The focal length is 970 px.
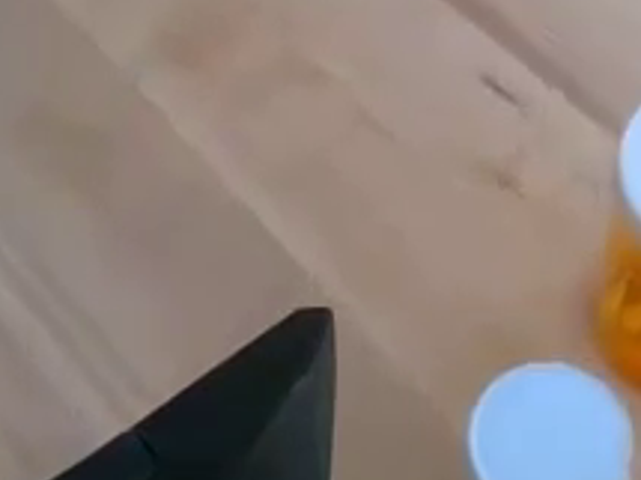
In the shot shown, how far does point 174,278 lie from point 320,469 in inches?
5.93

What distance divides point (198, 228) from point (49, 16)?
0.303 feet

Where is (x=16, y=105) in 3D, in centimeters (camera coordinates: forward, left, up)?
(27.7, 8.4, 3.8)

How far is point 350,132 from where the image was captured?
260 millimetres

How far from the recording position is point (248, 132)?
0.866 ft

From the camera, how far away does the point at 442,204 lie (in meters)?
0.25

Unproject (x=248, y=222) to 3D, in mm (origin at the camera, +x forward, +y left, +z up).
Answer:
(249, 17, 5)

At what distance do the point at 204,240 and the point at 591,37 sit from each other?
4.88 inches

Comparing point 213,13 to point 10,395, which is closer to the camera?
point 10,395

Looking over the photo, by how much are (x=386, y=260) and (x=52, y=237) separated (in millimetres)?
85

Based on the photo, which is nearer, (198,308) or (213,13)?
(198,308)

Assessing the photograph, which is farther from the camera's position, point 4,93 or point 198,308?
point 4,93

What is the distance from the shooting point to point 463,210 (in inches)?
9.60

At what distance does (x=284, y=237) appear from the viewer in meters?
0.25

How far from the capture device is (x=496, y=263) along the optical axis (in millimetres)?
235

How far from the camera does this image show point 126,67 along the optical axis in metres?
0.28

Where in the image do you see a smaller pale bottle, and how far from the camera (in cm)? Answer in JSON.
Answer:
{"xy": [544, 472], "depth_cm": 15.0}

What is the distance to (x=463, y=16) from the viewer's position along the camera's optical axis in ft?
0.91
